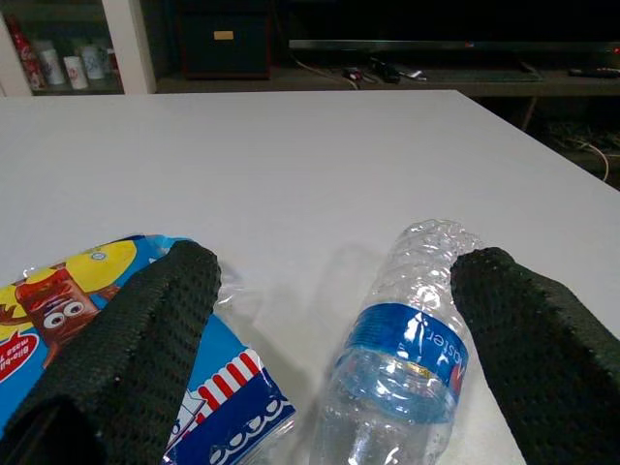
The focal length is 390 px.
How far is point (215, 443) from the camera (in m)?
0.135
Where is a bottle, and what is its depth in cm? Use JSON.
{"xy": [390, 399], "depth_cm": 13.4}
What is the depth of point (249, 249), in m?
0.268
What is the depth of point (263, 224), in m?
0.294
